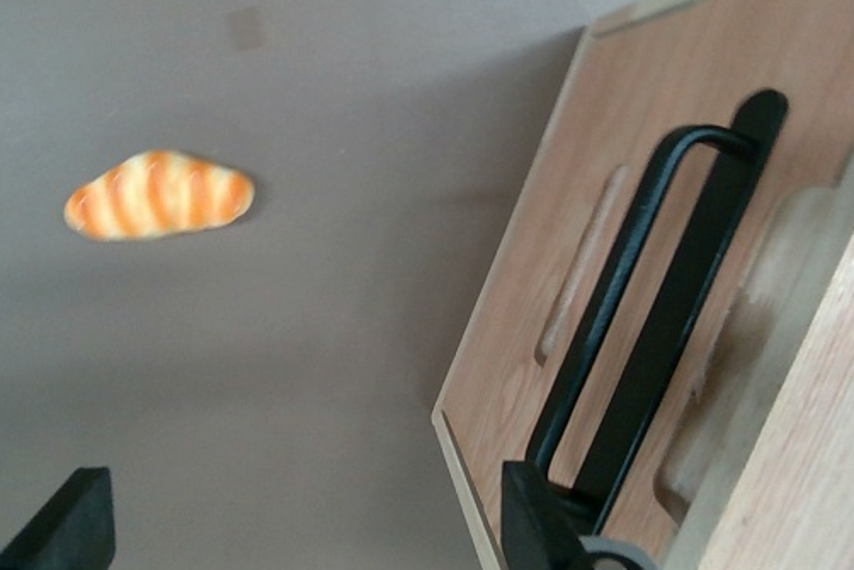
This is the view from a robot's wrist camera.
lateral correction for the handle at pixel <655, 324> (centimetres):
right: 14.1
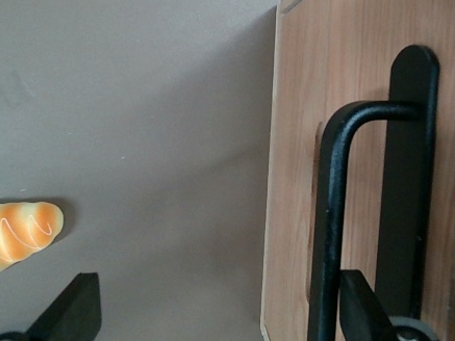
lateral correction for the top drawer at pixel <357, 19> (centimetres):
right: 7.0
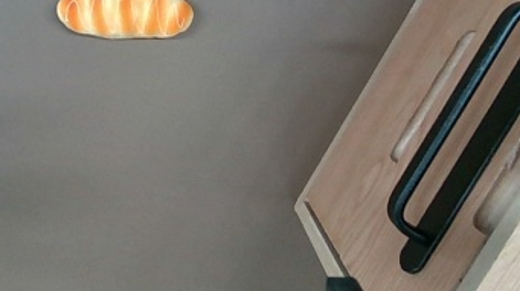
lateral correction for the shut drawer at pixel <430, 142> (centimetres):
right: 17.3
